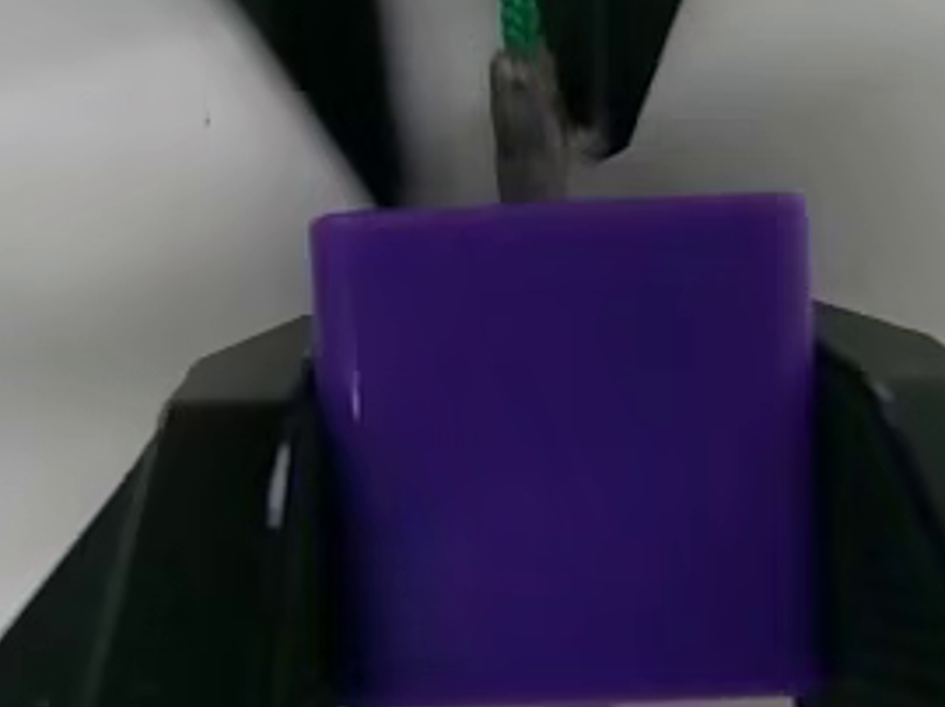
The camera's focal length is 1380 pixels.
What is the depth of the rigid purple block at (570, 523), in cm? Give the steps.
Real size ≈ 2.8 cm
Endpoints: (559, 203), (577, 703)
Size in the image = √((577 - 559)² + (703 - 203)²) = 500 px
Distance from the camera = focal length · real size / size in the image = 1380 · 2.8 / 500 = 7.7 cm
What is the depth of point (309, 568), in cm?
7.3
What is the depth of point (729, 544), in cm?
7.7
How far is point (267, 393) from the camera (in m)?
0.08
